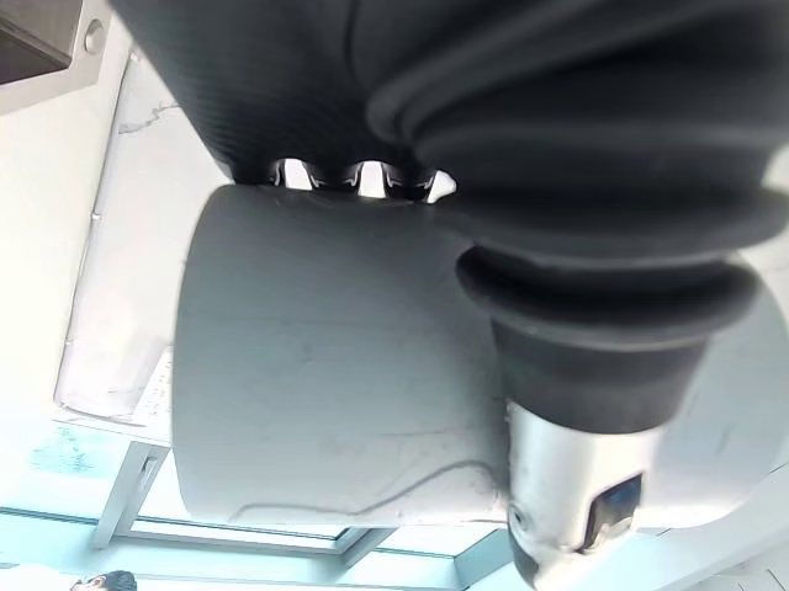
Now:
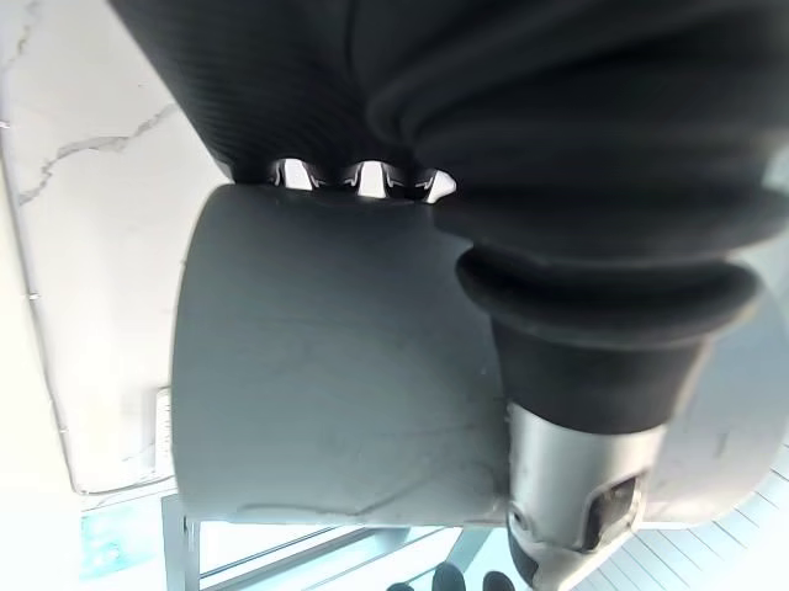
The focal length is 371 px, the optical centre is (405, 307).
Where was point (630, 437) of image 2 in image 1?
on the gripper
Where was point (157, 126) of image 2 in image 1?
hidden
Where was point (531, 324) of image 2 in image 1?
on the gripper
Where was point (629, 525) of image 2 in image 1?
on the gripper
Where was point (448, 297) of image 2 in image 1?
moved
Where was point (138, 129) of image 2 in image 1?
hidden
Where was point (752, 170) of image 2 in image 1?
on the gripper
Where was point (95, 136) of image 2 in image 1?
hidden
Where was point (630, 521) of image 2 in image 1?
on the gripper
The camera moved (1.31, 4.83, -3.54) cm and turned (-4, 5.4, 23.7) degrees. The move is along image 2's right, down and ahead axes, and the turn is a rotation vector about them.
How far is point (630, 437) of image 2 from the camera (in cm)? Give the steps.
Same point in image 1: it moves with the camera, so can't triangulate
Estimated depth: about 6.2 cm
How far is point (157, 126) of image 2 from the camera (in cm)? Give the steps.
Same point in image 1: hidden, so can't triangulate
Estimated depth: about 45.0 cm
